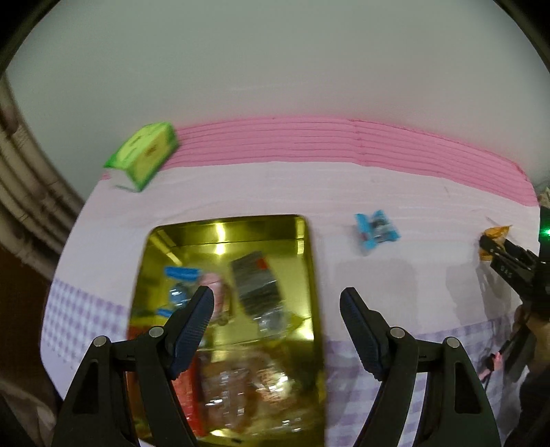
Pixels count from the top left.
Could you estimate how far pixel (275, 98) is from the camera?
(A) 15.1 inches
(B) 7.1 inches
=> A
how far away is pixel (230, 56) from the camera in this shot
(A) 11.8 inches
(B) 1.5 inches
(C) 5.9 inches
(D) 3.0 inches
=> A
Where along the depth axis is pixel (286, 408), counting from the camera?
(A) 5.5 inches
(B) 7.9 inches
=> A
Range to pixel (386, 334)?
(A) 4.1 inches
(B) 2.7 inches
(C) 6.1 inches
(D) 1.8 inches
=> B
